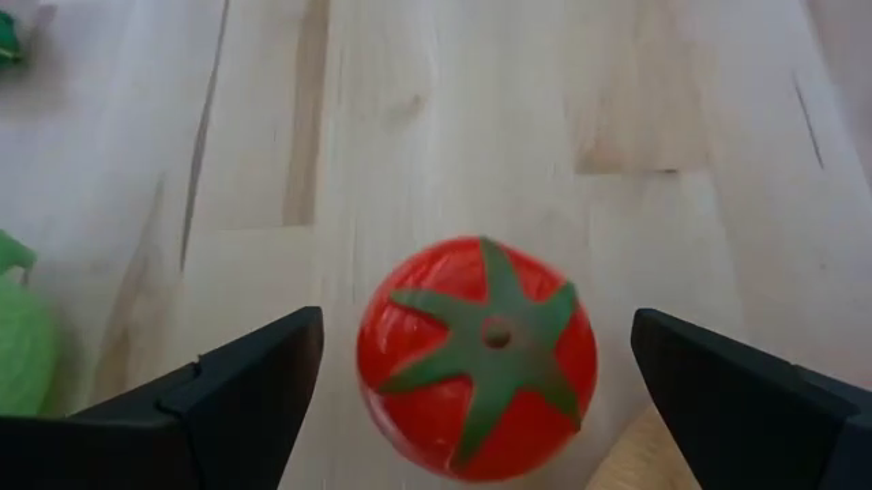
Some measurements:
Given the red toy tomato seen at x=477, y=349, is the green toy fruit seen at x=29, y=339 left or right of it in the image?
left
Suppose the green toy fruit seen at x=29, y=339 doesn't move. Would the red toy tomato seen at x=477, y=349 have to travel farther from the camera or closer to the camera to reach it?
farther
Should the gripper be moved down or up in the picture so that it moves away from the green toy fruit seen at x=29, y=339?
up
